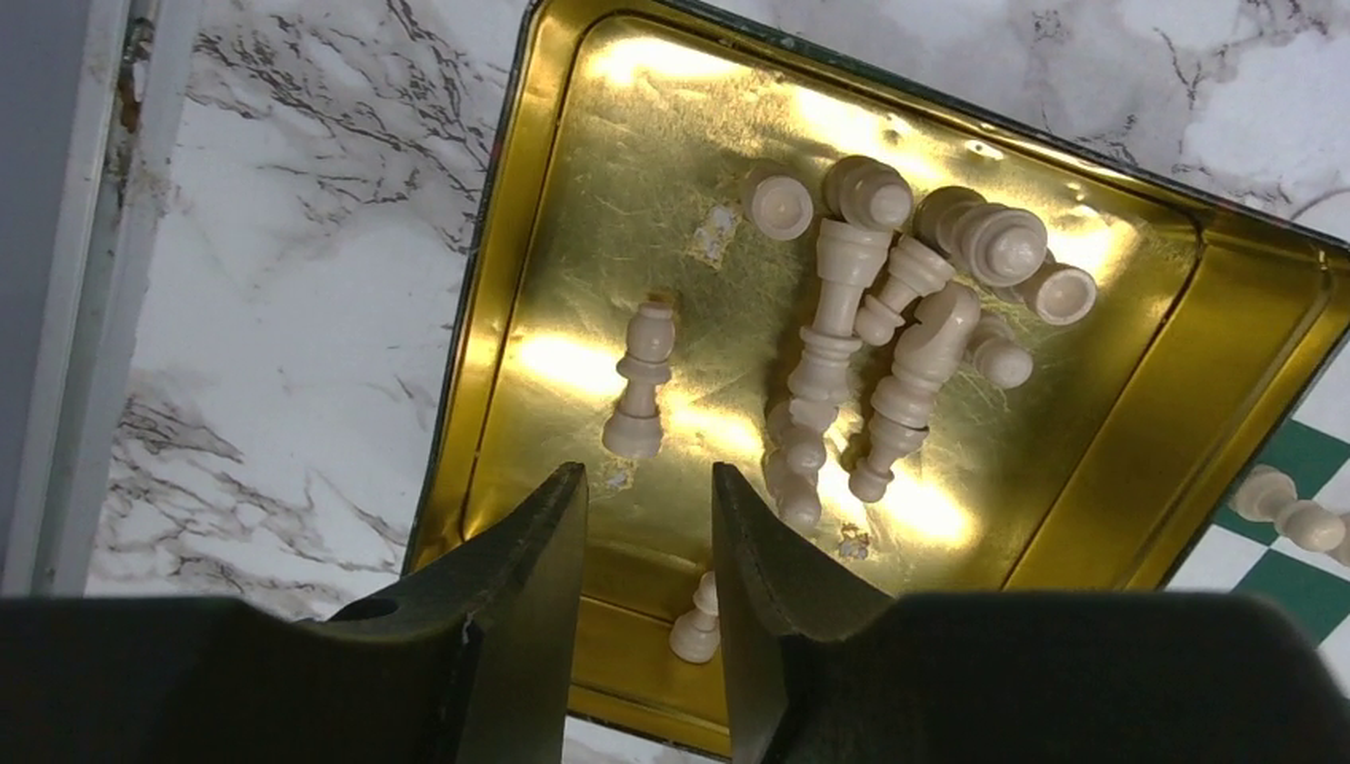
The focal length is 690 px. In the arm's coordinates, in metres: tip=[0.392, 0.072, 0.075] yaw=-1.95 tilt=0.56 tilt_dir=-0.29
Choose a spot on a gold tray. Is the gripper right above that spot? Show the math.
Gold tray: at (1056, 489)
Where the gripper would land: (662, 407)
Gap right in the picture ≈ 0.116 m
Gap up in the picture ≈ -0.027 m
Picture right, in the arm's axes = (cos(yaw), sin(yaw)) = (cos(-1.95), sin(-1.95)) = (-0.370, -0.929)
Picture up, in the arm's axes = (-sin(yaw), cos(yaw)) = (0.929, -0.370)
Move = gap right · picture right + gap up · picture up = 0.116 · (-0.370, -0.929) + (-0.027) · (0.929, -0.370) = (-0.068, -0.098) m
New position = tip + move = (0.392, 0.072) + (-0.068, -0.098) = (0.324, -0.026) m
Distance to move = √((-0.068)² + (-0.098)²) = 0.119 m
Lined up (within 0.02 m)? 0.119 ≥ 0.02, so no
